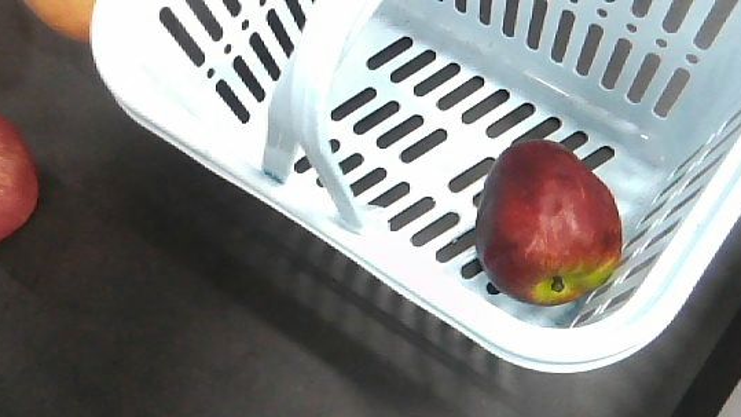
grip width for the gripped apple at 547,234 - 69 mm.
